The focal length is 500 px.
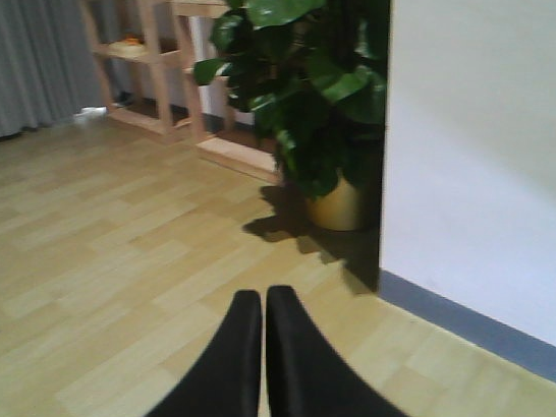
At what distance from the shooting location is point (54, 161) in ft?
9.073

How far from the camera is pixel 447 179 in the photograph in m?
1.270

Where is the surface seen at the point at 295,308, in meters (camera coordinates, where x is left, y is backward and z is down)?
(-0.004, -0.107, 0.021)

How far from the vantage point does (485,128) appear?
1.151 meters

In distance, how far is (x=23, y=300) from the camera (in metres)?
1.683

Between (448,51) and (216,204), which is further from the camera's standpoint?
(216,204)

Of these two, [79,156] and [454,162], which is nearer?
[454,162]

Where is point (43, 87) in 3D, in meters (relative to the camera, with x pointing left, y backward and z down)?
(1.495, -3.183, -0.770)

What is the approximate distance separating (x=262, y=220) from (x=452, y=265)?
897mm

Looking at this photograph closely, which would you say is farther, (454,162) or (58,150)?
(58,150)

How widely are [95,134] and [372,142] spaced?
6.758 ft

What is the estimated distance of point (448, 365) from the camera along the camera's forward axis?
4.455 ft

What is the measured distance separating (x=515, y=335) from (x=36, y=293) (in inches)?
58.17

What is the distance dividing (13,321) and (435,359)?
1.267 metres

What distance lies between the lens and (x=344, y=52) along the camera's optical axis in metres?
1.489

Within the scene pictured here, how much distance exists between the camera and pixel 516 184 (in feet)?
3.777

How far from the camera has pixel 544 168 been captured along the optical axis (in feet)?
3.601

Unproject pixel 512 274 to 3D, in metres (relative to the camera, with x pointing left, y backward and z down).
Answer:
(-0.562, -1.247, 0.157)

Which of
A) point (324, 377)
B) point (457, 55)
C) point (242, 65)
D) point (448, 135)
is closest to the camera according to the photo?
point (324, 377)

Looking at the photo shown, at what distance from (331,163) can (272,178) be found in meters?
0.733

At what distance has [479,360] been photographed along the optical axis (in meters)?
1.366

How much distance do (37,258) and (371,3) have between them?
4.853 feet

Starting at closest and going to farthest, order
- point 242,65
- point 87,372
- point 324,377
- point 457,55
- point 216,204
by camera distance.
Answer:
point 324,377 < point 457,55 < point 87,372 < point 242,65 < point 216,204
